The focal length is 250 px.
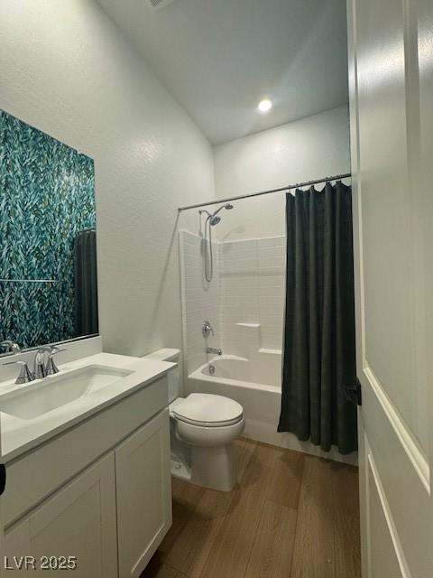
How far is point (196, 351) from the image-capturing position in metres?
2.30

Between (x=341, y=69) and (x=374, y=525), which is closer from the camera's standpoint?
(x=374, y=525)

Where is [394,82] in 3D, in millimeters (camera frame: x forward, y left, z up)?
(423, -307, 355)

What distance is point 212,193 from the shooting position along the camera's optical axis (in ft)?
9.19

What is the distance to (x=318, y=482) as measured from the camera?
152 centimetres

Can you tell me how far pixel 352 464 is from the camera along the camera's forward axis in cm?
167

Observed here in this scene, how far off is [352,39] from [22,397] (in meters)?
1.59

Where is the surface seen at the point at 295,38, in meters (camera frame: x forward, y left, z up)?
(1.61, -0.52, 1.64)

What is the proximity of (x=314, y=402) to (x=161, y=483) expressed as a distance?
1154 millimetres

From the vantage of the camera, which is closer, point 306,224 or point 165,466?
point 165,466

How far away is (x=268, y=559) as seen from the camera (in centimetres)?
110

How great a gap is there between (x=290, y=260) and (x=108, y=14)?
1893 mm

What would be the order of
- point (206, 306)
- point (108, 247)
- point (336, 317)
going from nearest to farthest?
1. point (108, 247)
2. point (336, 317)
3. point (206, 306)

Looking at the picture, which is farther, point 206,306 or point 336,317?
point 206,306

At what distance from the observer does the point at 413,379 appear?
15.3 inches

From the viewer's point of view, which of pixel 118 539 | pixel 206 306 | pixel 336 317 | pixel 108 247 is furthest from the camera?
pixel 206 306

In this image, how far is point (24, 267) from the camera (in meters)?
1.02

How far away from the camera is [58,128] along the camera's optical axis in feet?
3.89

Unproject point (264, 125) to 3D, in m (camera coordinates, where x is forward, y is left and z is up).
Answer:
(2.49, -0.49, 1.66)

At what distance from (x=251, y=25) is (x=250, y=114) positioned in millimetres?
798

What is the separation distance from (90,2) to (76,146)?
2.77 feet

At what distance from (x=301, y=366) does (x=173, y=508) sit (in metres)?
1.17

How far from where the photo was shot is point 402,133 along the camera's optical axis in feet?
1.30
